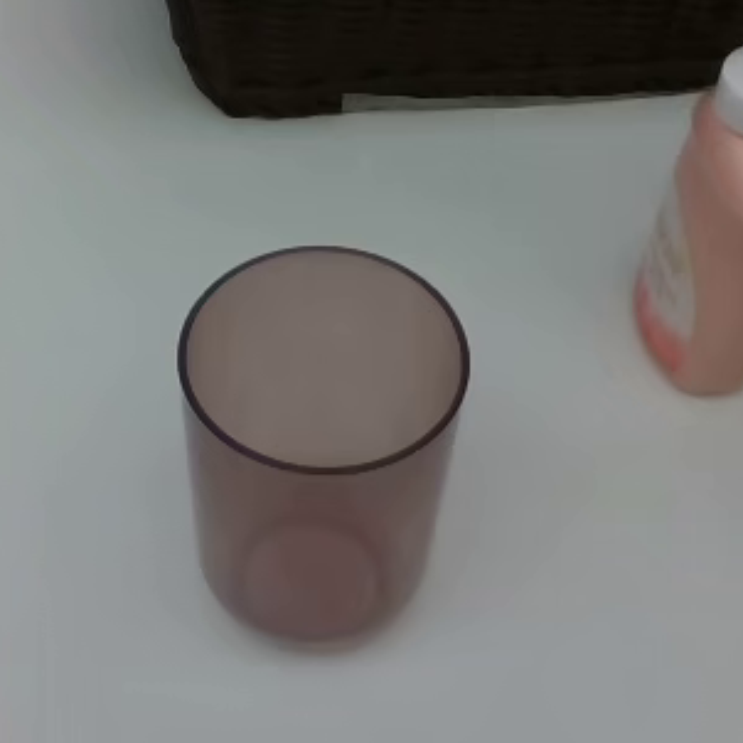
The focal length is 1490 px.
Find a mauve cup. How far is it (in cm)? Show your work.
Pixel: (323, 360)
Edges: (311, 250), (354, 636)
Apparent size = √((354 − 311)² + (636 − 250)²) = 388 px
Physical size ≈ 10.6 cm
Distance from the camera = focal length × physical size ÷ apparent size = 1490 × 10.6 ÷ 388 = 40.7 cm
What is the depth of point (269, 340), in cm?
39.2
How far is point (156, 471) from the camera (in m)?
0.449
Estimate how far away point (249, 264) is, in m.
0.374
